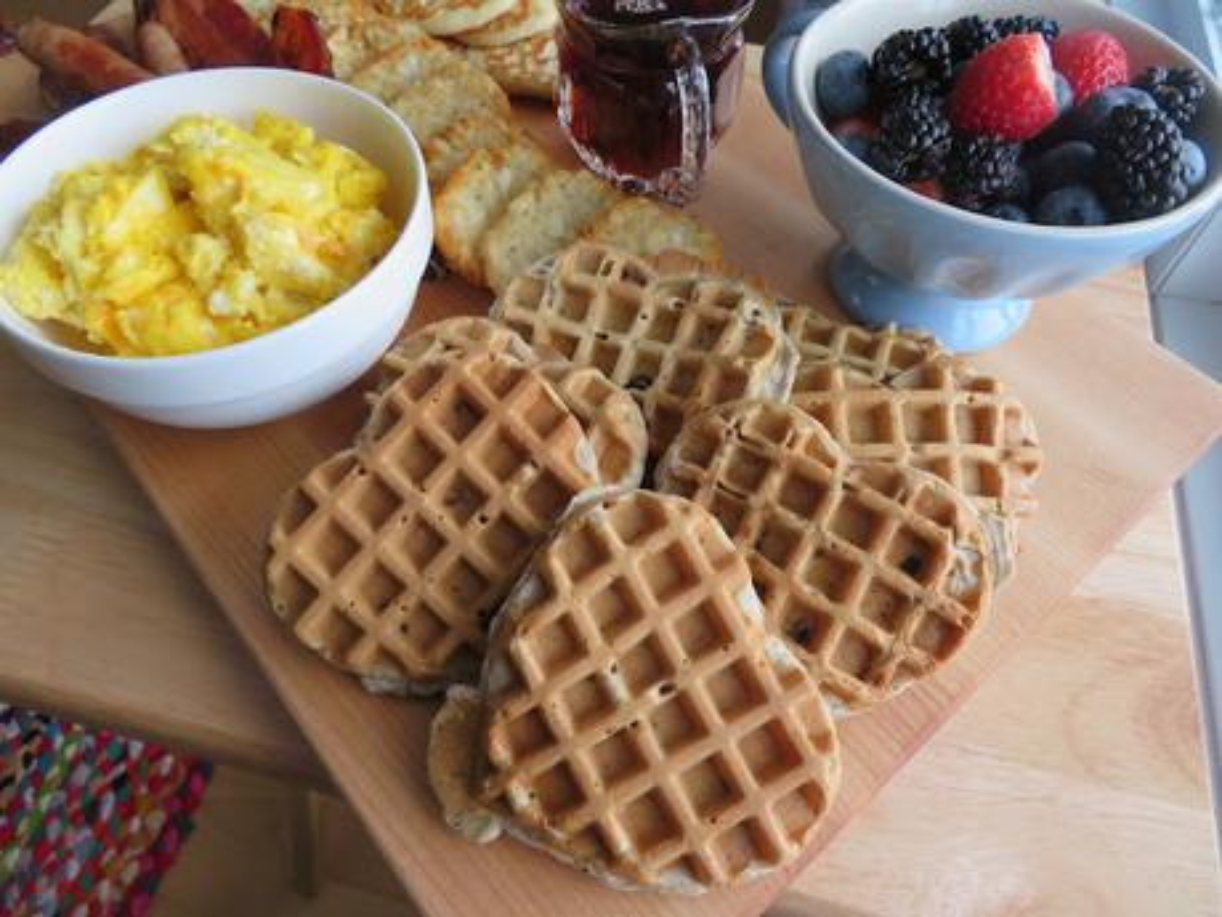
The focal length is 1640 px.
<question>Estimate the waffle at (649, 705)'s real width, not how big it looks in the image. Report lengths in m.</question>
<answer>Somewhere near 0.102 meters.</answer>
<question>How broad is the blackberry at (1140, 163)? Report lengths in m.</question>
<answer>roughly 0.024 meters</answer>
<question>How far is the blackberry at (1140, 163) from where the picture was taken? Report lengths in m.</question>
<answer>Somewhere near 0.465 meters.</answer>
